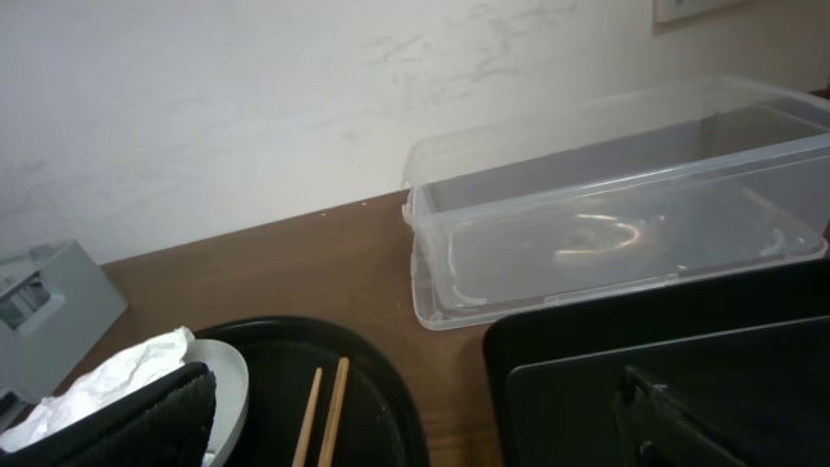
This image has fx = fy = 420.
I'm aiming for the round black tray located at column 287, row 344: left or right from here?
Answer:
Looks like left.
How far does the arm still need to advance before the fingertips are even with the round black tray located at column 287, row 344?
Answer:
That'd be 23.1 cm.
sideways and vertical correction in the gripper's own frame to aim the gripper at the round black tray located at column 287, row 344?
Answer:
Go 11.4 cm left and 17.9 cm down.
